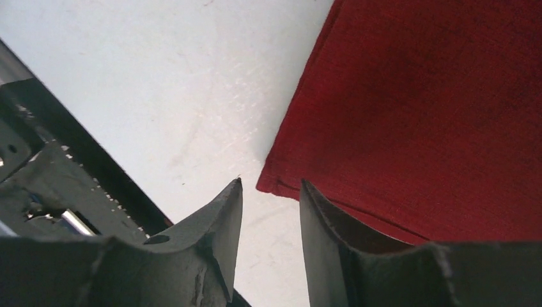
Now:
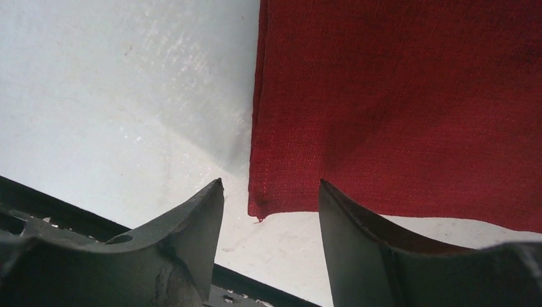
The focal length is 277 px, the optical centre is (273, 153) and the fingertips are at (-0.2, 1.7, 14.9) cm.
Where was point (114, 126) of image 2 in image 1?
[167, 69]
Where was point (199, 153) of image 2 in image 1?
[231, 119]
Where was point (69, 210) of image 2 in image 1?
[89, 144]
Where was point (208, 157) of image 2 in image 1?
[238, 125]
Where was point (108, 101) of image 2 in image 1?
[174, 43]
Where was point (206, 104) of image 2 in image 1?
[256, 71]
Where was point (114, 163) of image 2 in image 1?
[151, 106]
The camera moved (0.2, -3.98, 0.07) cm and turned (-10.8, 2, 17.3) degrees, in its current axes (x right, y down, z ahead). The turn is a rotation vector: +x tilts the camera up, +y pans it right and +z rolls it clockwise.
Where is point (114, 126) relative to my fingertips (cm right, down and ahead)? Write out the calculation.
In image 1: (167, 69)
Lens distortion: small
Without the rotation = (167, 69) rotated by (10.8, -2, -17.3) degrees = (118, 48)
Disparity in y = 48 - 126 = -78 px
Pixels from centre = 48 - 153 = -105 px
Depth = (focal length * move down - pixels from centre * move ahead) / disparity = (277 * (-3.98) - (-105) * 0.07) / (-78) = (-1102.46 - (-7.35)) / (-78) = -1095.11 / (-78) = 14.0 cm
Right of the camera = (x - centre x) * depth / focal length = (114 - 273) * 14.0 / 277 = -8.0 cm
Down from the camera = (y - centre y) * depth / focal length = (126 - 153) * 14.0 / 277 = -1.4 cm
From the fingertips = (right, down, depth) - fingertips = (-8.0, -1.4, 14.0) - (-0.2, 1.7, 14.9) = (-7.8, -3.1, -0.9) cm
Between the fingers? no
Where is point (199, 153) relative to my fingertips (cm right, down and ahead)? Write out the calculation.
In image 1: (231, 119)
Lens distortion: small
Without the rotation = (231, 119) rotated by (10.8, -2, -17.3) degrees = (203, 81)
Disparity in y = 81 - 153 = -72 px
Pixels from centre = 81 - 153 = -72 px
Depth = (focal length * move down - pixels from centre * move ahead) / disparity = (277 * (-3.98) - (-72) * 0.07) / (-72) = (-1102.46 - (-5.04)) / (-72) = -1097.42 / (-72) = 15.2 cm
Right of the camera = (x - centre x) * depth / focal length = (199 - 273) * 15.2 / 277 = -4.1 cm
Down from the camera = (y - centre y) * depth / focal length = (153 - 153) * 15.2 / 277 = 0.0 cm
From the fingertips = (right, down, depth) - fingertips = (-4.1, 0.0, 15.2) - (-0.2, 1.7, 14.9) = (-3.9, -1.7, 0.3) cm
Between the fingers? maybe
